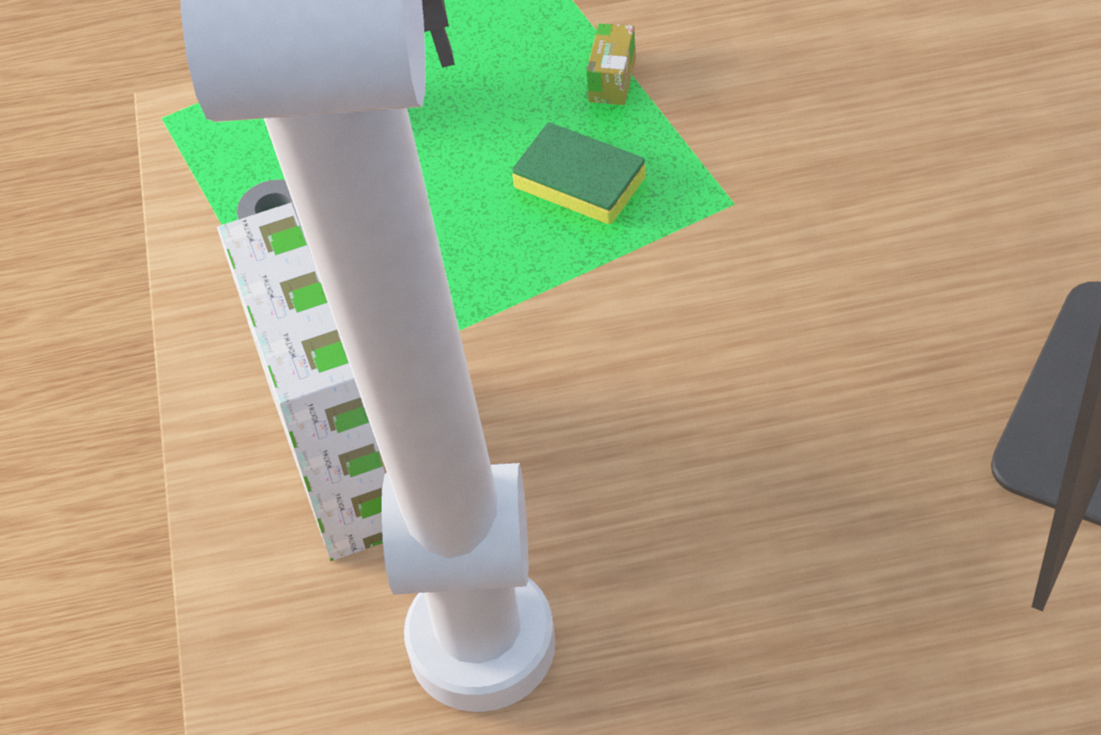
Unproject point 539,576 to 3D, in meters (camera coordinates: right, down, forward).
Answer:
(-0.008, 0.158, 1.486)

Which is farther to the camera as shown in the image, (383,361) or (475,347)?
(475,347)

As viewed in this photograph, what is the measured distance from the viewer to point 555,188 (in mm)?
1687

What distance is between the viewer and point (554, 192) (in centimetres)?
169.2

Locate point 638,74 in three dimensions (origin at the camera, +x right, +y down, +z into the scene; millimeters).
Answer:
(81, -268, 1791)

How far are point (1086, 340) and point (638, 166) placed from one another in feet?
1.32

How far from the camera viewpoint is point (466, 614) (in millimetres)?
1349

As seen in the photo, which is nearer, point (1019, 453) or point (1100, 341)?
point (1100, 341)

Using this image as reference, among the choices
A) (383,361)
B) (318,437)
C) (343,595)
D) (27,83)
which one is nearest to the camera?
(383,361)

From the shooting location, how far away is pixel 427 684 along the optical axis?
4.644 ft

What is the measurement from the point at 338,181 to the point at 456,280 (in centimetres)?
78.0

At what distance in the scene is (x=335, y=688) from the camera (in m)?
1.44

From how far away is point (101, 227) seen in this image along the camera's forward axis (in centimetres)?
281.8

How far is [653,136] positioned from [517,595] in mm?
496

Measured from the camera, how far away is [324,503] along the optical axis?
4.742 feet

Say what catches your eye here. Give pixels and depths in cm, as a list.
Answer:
- box (611, 64): 174.5 cm

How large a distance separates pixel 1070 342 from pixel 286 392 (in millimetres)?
636

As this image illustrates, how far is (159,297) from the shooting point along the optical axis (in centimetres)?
167.8
